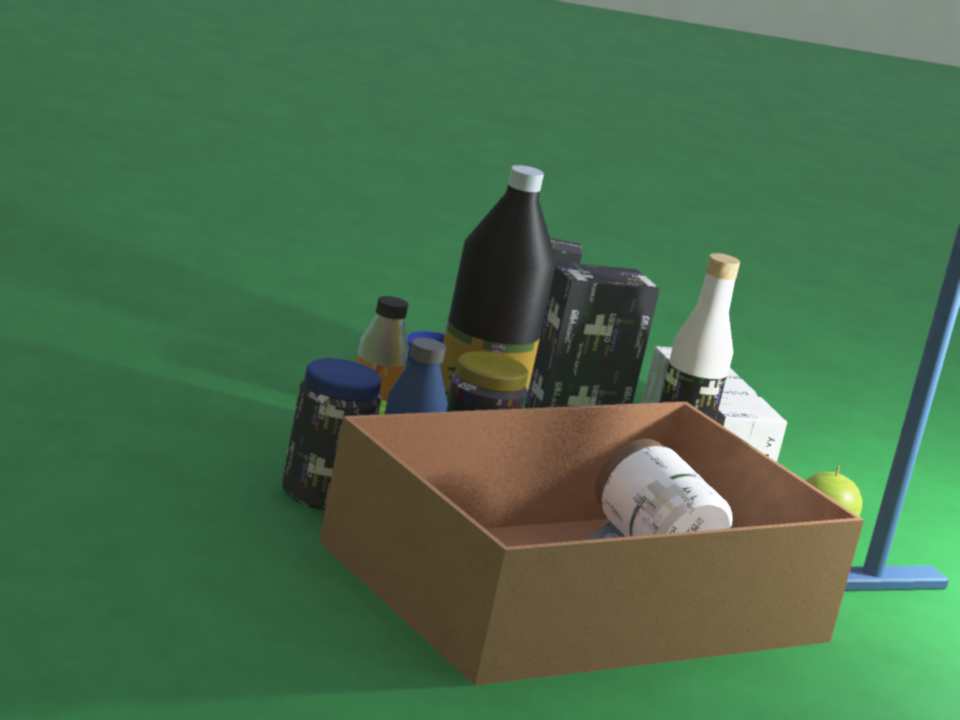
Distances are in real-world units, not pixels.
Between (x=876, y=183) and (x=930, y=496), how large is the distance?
1.387 m

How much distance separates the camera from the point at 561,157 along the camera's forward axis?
3538 millimetres

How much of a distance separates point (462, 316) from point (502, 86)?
176.9 cm

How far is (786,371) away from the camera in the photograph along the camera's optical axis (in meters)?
2.784

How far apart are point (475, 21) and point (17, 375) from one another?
2.228m

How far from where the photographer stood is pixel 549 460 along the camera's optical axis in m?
2.171

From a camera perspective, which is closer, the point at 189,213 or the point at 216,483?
the point at 216,483

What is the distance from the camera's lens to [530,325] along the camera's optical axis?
7.187 ft

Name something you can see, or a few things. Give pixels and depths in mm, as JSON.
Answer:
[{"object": "box", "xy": [592, 337], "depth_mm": 2386}]

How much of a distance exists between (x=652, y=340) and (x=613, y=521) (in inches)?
28.30

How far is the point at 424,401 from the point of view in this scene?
2.082 m

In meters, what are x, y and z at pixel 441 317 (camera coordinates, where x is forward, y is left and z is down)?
(2.716, 0.044, -0.049)

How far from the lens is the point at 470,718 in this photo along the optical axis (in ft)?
5.964

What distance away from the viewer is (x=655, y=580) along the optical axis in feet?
6.348

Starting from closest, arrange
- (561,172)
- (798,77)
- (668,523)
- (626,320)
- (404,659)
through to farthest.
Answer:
1. (404,659)
2. (668,523)
3. (626,320)
4. (561,172)
5. (798,77)

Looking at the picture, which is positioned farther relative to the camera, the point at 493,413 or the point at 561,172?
the point at 561,172

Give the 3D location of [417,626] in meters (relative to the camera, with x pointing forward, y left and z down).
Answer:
(1.939, 0.051, 0.219)

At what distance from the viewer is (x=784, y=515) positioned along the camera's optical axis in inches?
83.62
